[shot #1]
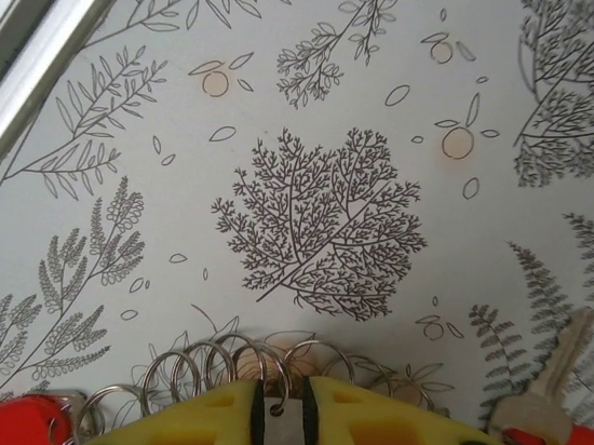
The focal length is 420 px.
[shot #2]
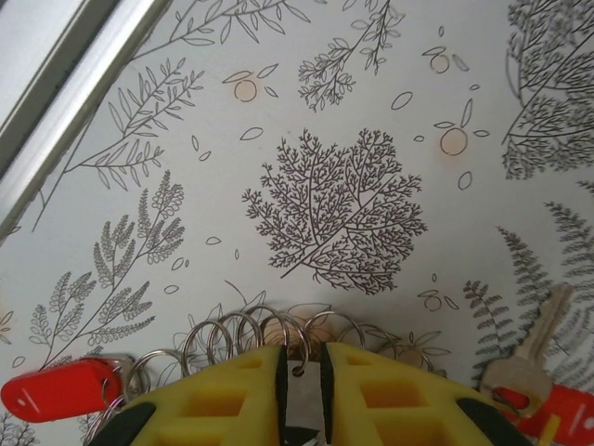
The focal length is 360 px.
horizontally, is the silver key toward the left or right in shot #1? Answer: right
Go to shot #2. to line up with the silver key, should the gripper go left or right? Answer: right
